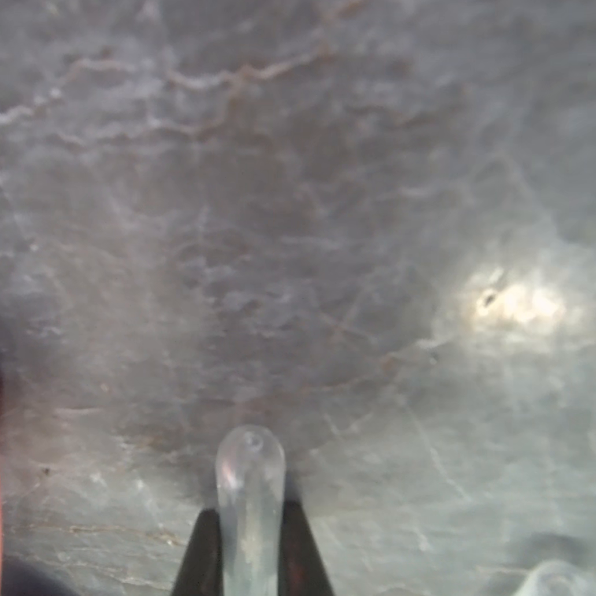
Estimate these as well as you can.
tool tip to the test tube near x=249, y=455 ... 1in
